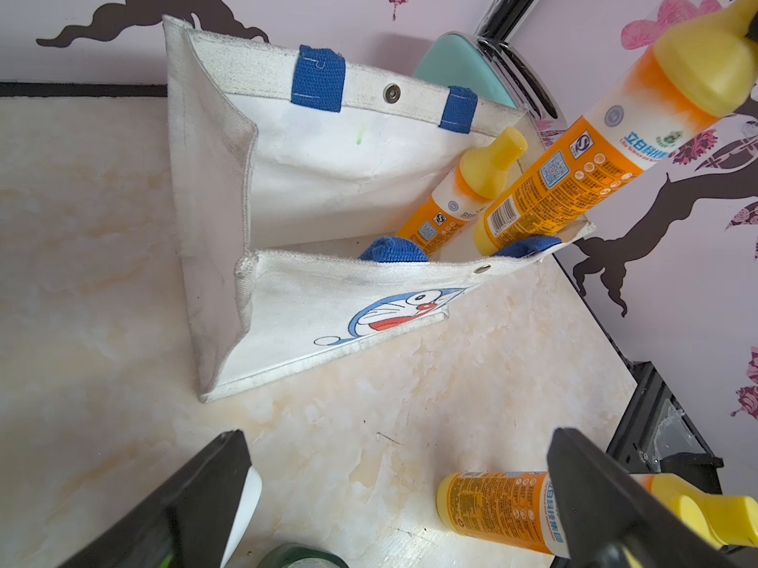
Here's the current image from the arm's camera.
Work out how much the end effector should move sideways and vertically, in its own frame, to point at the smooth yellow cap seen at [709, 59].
15.3 centimetres to the right and 9.9 centimetres up
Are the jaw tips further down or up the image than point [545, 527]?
Up
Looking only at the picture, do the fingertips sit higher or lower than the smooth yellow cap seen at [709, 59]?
Lower
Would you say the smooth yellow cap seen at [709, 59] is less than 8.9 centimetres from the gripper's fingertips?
Nope
